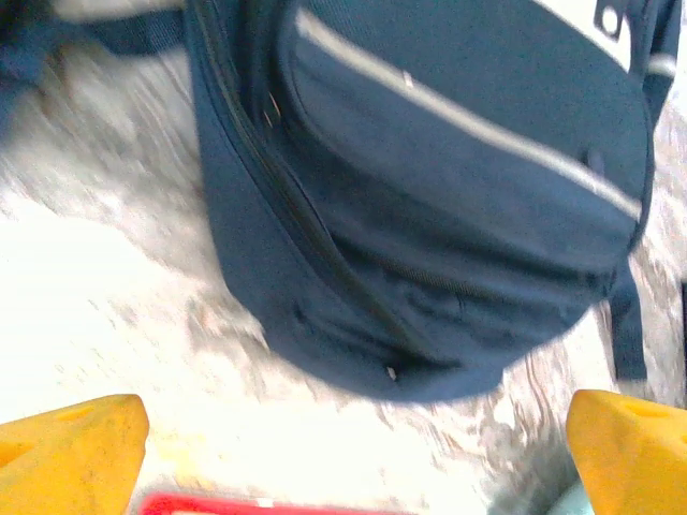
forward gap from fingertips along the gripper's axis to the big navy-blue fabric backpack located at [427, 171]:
143 mm
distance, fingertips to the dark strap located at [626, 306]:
378 mm
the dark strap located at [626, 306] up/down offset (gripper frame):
down: 132 mm
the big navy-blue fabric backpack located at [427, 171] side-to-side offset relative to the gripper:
right: 40 mm
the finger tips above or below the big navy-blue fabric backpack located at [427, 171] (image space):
below
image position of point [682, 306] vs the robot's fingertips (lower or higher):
higher
